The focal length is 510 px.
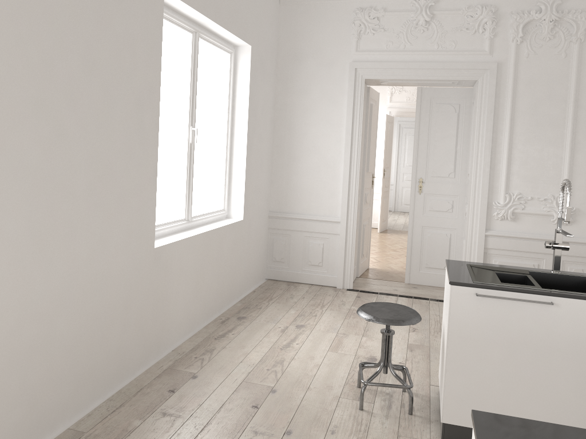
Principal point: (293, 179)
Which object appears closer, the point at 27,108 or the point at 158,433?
the point at 27,108

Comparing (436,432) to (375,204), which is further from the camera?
(375,204)

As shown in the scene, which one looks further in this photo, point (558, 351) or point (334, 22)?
point (334, 22)

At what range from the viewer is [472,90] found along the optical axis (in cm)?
588

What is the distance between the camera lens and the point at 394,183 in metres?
14.6

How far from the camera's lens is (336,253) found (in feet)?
19.2

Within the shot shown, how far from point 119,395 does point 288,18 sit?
4.40 metres

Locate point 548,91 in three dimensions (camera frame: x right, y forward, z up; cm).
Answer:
(264, 523, 91)

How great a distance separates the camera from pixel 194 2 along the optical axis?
3867mm

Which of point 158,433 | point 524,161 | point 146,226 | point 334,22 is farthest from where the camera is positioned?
point 334,22

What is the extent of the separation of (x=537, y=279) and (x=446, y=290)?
22.0 inches

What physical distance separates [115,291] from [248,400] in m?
1.06

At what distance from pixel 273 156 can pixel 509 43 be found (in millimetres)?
2853

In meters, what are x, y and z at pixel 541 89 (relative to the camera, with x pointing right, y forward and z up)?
(2.58, 5.25, 0.93)

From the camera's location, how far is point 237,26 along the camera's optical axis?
4730 mm

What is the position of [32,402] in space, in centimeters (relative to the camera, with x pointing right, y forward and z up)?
(-128, 248, -110)

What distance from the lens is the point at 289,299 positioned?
5.31 m

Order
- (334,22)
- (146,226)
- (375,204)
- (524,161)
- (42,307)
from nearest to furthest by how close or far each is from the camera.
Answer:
(42,307)
(146,226)
(524,161)
(334,22)
(375,204)

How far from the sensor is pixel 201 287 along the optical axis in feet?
14.1

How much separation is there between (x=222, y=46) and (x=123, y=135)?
205cm

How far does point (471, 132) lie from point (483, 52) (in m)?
0.86

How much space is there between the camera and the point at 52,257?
2.56m

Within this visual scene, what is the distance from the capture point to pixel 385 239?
9479 mm
